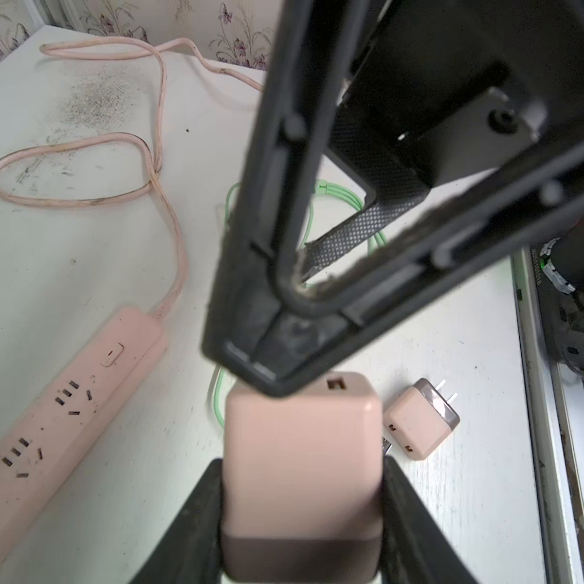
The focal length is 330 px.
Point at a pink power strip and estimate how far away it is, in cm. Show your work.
Location: (45, 429)
Edges: (9, 433), (64, 481)
Apparent size = √((64 - 9)² + (481 - 433)²) = 73 px
Actual size ≈ 4.8 cm
Depth = focal length × actual size / apparent size = 330 × 4.8 / 73 = 21.7 cm
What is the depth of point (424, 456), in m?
0.24
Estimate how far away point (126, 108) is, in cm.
43.2
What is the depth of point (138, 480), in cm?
24.2
